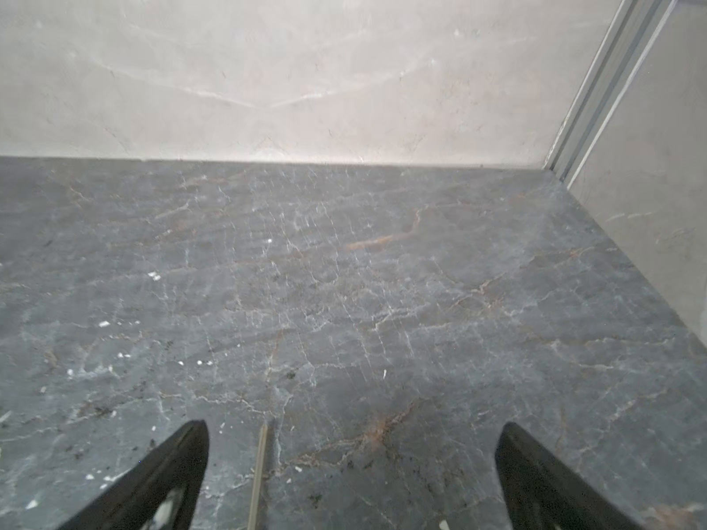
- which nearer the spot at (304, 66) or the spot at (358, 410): spot at (358, 410)
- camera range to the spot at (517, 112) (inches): 16.3
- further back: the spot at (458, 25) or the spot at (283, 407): spot at (458, 25)
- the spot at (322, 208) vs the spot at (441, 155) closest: spot at (322, 208)
